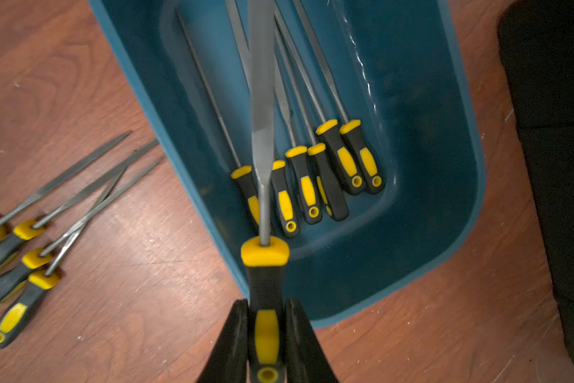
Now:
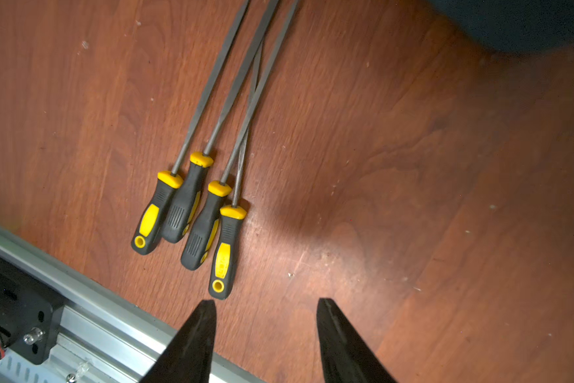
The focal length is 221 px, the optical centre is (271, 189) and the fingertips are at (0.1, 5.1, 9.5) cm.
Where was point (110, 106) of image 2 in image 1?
out of view
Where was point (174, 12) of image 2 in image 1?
[58, 102]
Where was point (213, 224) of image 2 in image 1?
[16, 286]
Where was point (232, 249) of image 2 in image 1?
[28, 310]
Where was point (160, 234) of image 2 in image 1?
out of view
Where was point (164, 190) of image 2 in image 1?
out of view
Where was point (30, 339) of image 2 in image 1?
out of view
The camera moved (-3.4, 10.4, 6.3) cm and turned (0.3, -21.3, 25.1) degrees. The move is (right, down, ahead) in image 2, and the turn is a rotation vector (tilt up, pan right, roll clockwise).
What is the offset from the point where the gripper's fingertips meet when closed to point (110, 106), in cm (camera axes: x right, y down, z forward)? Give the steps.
Match in image 1: out of view, so can't triangulate
Depth by eye ≈ 15.9 cm
Right of the camera ≈ -11.6 cm
Down from the camera ≈ -5.6 cm
From the fingertips = (right, down, depth) - fingertips = (-11.6, -5.6, 15.9) - (0.1, 5.1, 9.5) = (-11.7, -10.7, 6.4) cm
Between the fingers? no
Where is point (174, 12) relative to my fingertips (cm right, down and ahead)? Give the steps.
Match in image 1: (58, 102)
Lens distortion: small
With the camera's turn undone = (58, 102) rotated by (-0.3, 21.3, -25.1) degrees = (166, 184)
Disparity in y = 184 - 12 = 172 px
Pixels from centre = 184 - 189 = -5 px
Depth = (focal length * move down - pixels from centre * move ahead) / disparity = (221 * 10.4 - (-5) * 6.3) / 172 = (2298.4 - (-31.5)) / 172 = 2329.9 / 172 = 13.5 cm
Right of the camera ≈ -5.9 cm
Down from the camera ≈ -10.1 cm
From the fingertips = (right, down, depth) - fingertips = (-5.9, -10.1, 13.5) - (0.1, 5.1, 9.5) = (-6.0, -15.2, 4.0) cm
Between the fingers? no
